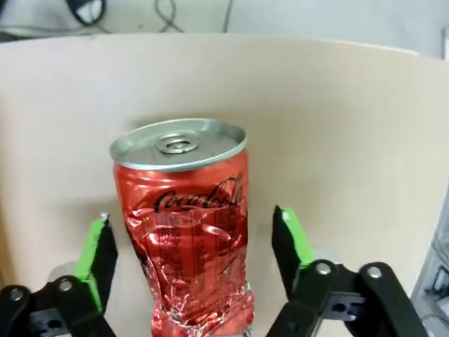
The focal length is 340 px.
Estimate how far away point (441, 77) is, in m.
0.152
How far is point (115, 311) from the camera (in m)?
0.184
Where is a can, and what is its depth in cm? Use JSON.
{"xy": [181, 169], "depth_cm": 11.1}
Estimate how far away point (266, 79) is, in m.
0.149
